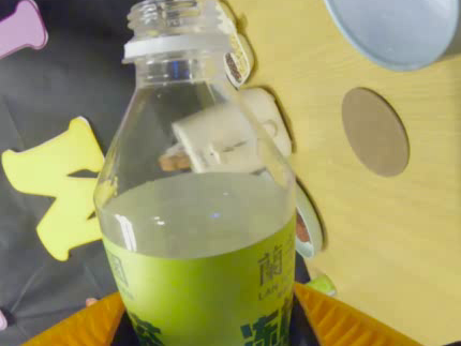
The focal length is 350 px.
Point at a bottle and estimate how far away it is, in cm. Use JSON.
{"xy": [193, 193], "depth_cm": 7.9}
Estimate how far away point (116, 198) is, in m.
0.081
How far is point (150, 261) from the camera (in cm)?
7.7
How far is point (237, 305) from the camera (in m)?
0.080
